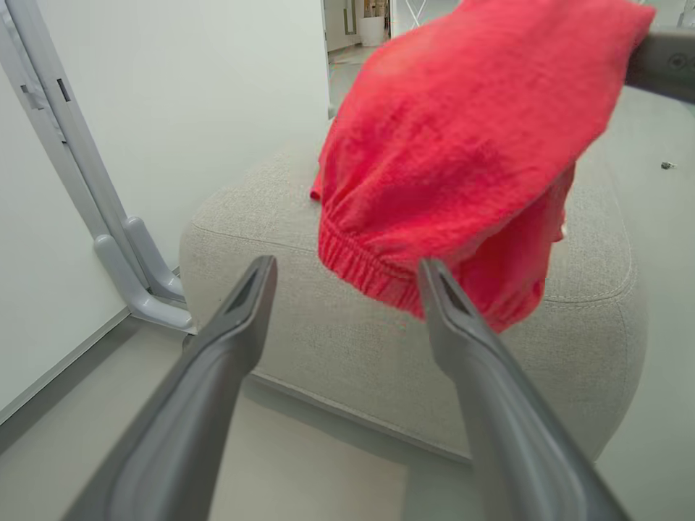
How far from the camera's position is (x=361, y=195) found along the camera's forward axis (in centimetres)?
14.5

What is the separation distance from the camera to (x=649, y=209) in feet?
3.124

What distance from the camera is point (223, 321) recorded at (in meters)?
0.081

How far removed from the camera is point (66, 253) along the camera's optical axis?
57.6 centimetres

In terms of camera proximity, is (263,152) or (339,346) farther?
(263,152)

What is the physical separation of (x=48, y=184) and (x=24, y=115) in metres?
0.107

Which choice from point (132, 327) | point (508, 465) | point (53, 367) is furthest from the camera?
point (132, 327)

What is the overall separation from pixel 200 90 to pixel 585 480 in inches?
35.95

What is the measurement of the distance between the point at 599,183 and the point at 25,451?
0.923 metres

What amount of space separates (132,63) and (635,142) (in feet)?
5.538

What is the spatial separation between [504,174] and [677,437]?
1.980ft

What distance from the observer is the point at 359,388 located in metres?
0.404

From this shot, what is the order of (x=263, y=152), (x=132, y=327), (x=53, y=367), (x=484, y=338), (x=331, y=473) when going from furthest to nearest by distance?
(x=263, y=152) > (x=132, y=327) > (x=53, y=367) > (x=331, y=473) > (x=484, y=338)

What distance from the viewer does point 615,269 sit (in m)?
0.298

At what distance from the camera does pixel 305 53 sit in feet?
3.754

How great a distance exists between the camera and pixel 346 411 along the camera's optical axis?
0.465 metres

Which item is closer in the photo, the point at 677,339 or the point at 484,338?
the point at 484,338

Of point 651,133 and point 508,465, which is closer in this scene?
point 508,465

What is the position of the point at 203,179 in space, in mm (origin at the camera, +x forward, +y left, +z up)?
(834, 347, 196)

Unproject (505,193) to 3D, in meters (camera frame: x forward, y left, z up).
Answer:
(0.134, -0.059, 0.025)

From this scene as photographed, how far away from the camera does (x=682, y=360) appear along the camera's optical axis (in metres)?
0.580

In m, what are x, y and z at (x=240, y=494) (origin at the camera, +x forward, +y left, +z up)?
(0.485, 0.147, -0.324)

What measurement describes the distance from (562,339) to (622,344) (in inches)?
1.79
